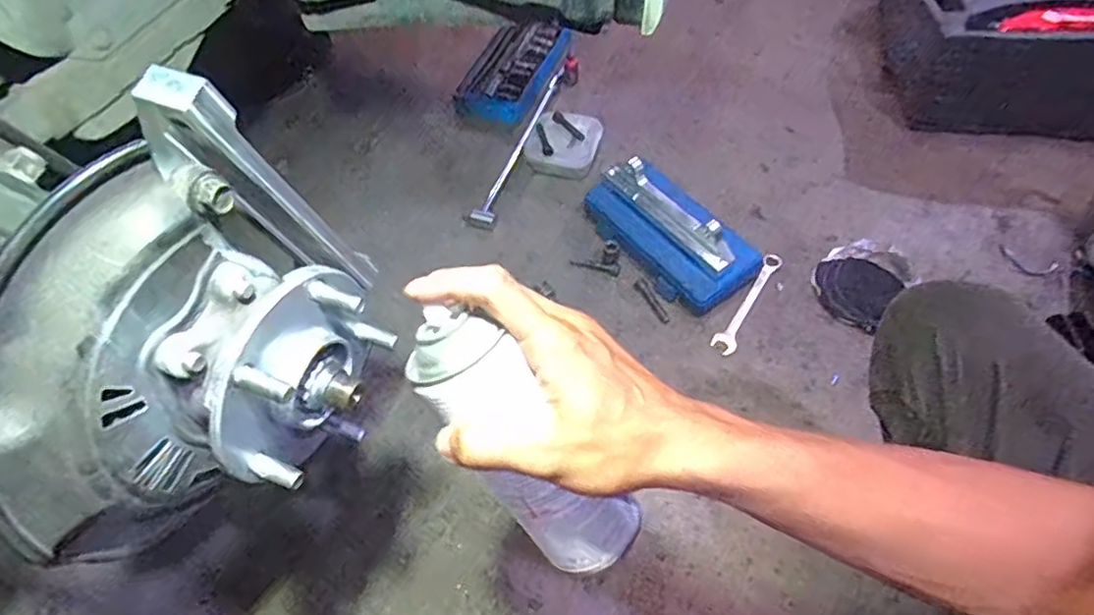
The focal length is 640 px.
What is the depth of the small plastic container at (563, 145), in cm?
105.9
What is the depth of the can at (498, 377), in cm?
33.8
